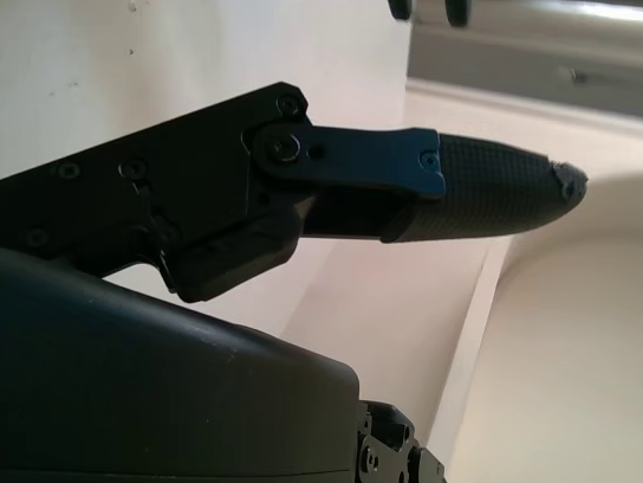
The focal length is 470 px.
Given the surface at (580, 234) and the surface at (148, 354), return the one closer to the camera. surface at (148, 354)
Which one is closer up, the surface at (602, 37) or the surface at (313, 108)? surface at (313, 108)
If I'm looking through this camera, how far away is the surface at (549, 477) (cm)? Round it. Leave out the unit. 51
